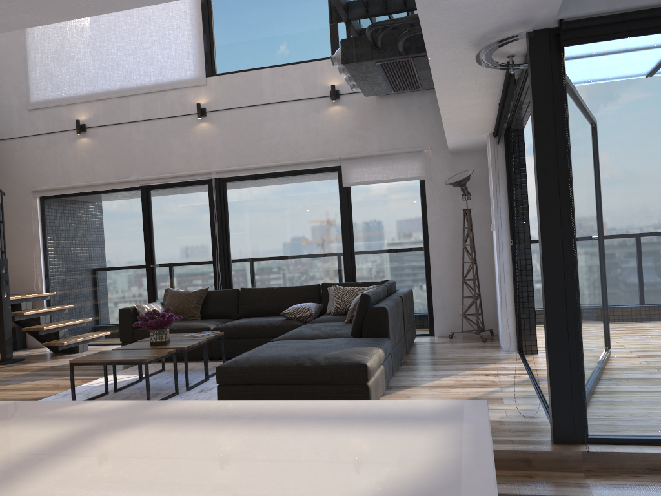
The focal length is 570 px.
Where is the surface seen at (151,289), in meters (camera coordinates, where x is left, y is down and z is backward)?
(2.32, 0.42, -7.40)

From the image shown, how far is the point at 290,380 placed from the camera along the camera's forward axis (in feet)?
11.6

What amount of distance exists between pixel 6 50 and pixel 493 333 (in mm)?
7350

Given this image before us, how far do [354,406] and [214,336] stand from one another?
4147 millimetres

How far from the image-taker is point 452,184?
238 inches

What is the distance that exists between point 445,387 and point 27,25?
338 centimetres

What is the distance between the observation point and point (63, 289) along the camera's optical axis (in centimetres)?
774

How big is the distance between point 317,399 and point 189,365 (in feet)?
8.34

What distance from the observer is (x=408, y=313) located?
18.9ft

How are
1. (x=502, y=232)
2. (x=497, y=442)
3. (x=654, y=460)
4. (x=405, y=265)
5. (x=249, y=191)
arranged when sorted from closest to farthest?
1. (x=654, y=460)
2. (x=497, y=442)
3. (x=502, y=232)
4. (x=405, y=265)
5. (x=249, y=191)

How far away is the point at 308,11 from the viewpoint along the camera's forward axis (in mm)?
6849

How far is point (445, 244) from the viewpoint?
6.46 metres

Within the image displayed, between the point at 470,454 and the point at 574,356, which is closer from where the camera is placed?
the point at 470,454

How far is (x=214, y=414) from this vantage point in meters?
1.15

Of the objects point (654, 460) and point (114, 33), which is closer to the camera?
point (654, 460)

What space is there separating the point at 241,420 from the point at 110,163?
708 cm

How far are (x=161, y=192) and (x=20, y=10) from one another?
4.81 m

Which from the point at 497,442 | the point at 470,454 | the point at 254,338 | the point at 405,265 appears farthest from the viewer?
the point at 405,265

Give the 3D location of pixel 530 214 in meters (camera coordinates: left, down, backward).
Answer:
(-14.48, -3.10, -41.50)

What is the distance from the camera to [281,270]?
701 cm

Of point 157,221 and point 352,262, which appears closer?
point 352,262

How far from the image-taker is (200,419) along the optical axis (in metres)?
1.11

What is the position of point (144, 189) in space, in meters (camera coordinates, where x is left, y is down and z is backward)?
(2.41, -0.87, -7.39)
